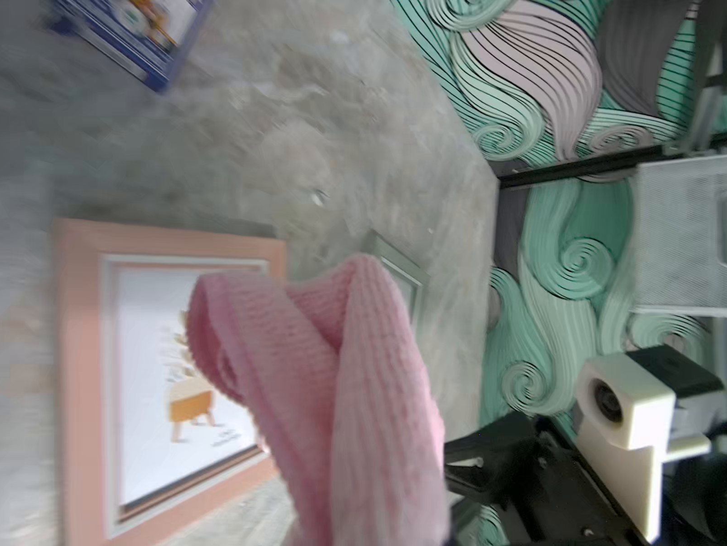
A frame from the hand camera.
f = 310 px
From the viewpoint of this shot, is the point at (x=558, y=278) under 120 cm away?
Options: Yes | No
Yes

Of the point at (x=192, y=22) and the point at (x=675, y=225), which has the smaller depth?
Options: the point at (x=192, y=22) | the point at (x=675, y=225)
the point at (x=192, y=22)

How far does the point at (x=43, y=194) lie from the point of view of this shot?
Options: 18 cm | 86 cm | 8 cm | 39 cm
18 cm

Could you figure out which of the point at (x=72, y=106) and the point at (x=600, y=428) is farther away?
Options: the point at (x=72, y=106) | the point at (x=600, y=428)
the point at (x=72, y=106)

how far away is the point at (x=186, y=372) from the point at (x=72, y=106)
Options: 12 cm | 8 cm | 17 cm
17 cm

